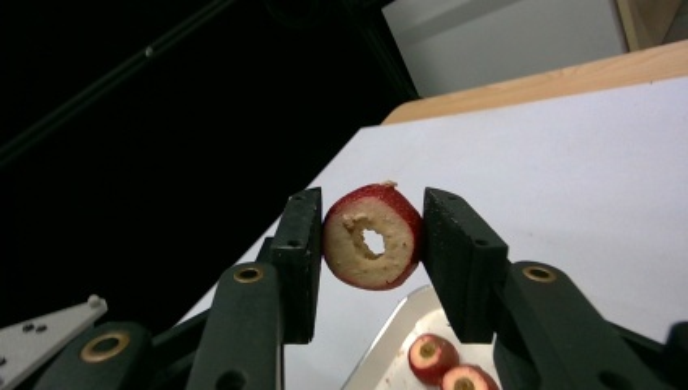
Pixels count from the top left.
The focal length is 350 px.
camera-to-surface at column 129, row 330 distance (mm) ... 57
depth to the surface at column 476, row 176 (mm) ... 339
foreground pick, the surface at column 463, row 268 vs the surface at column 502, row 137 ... surface at column 463, row 268
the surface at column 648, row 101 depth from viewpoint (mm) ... 277
